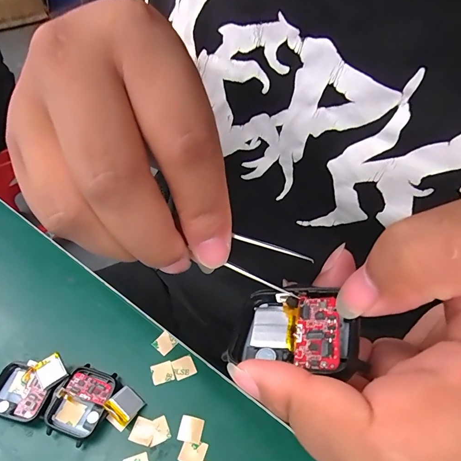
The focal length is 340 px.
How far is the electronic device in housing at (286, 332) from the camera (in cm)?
12.6
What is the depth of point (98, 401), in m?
0.225
